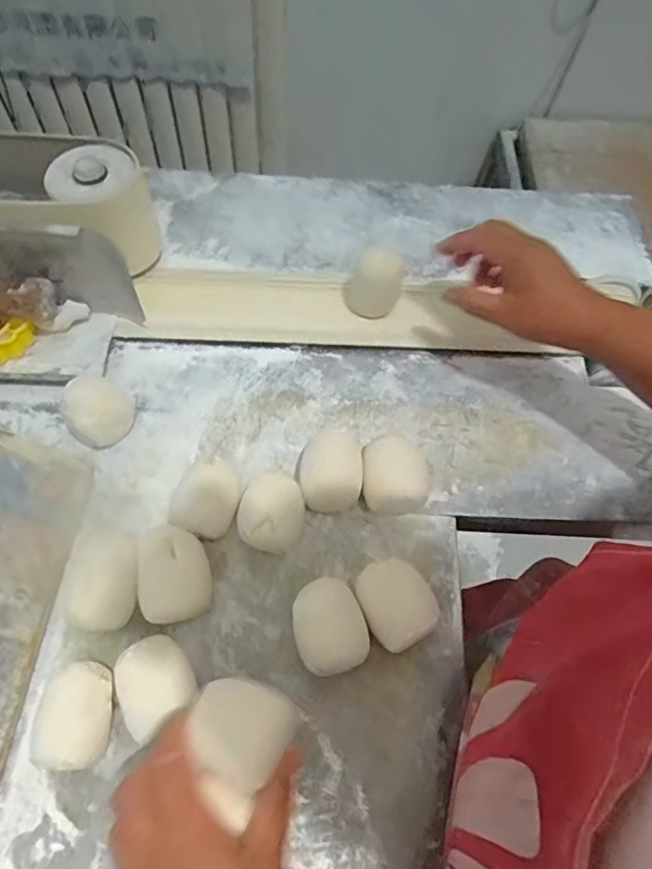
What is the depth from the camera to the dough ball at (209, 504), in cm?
43.2
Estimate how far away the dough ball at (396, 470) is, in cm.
44.9
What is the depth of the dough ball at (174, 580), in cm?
40.4
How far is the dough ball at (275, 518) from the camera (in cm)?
43.0
